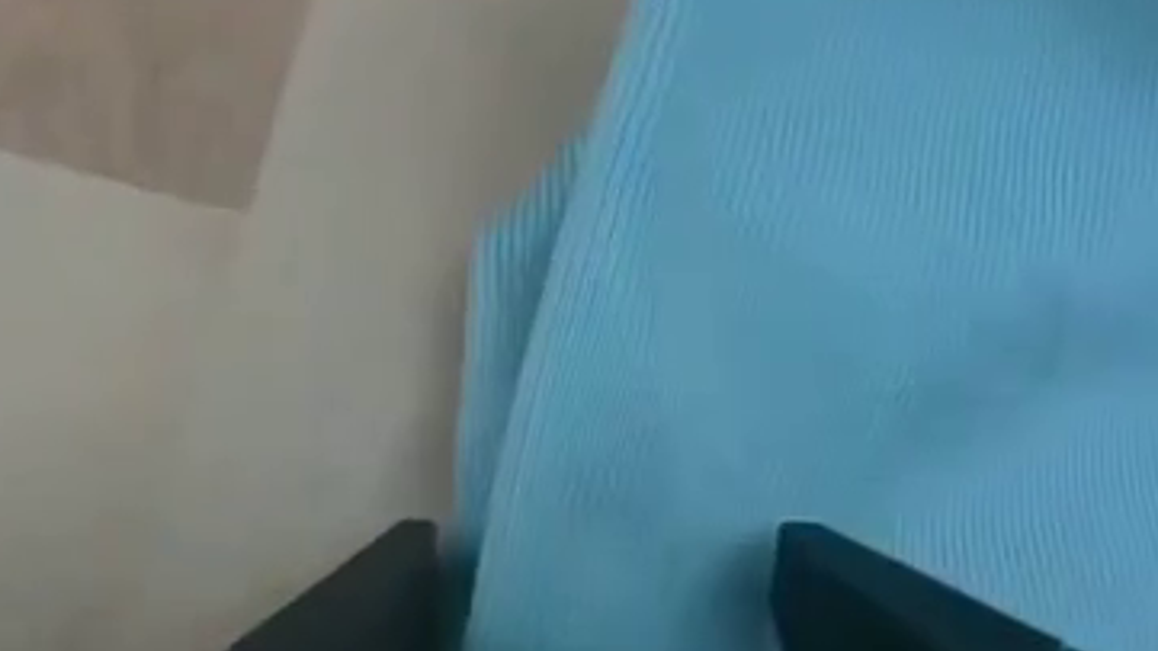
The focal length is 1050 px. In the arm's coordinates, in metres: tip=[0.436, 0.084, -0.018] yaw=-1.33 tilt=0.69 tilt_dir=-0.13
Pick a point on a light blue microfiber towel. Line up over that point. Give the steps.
Light blue microfiber towel: at (1005, 267)
Spot straight below the gripper: (609, 558)
Error right in the picture ≈ 0.045 m
Error up in the picture ≈ 0.033 m
Picture right, in the arm's axes = (cos(yaw), sin(yaw)) = (cos(-1.33), sin(-1.33)) = (0.238, -0.971)
Picture up, in the arm's axes = (-sin(yaw), cos(yaw)) = (0.971, 0.238)
Move = error right * picture right + error up * picture up = 0.045 * (0.238, -0.971) + 0.033 * (0.971, 0.238) = (0.043, -0.036) m
Goal = tip + move = (0.436, 0.084) + (0.043, -0.036) = (0.479, 0.048) m
Length of the move = sqrt(0.043^2 + (-0.036)^2) = 0.056 m
Lined up already (within 0.02 m)? 0.056 >= 0.02, so no
